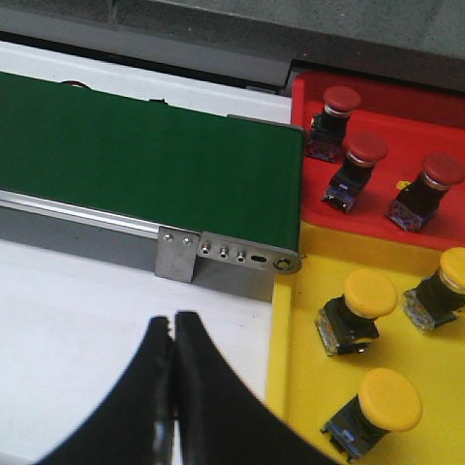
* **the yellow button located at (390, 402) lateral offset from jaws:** Right by 12.9 cm.
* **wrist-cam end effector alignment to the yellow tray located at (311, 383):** Right by 10.5 cm and down by 17.6 cm.
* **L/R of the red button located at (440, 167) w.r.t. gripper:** Right.
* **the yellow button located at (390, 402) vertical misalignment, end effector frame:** Down by 13.2 cm.
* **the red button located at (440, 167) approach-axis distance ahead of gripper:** 31.7 cm.
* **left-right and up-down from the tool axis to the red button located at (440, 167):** Right by 23.3 cm and down by 3.3 cm.
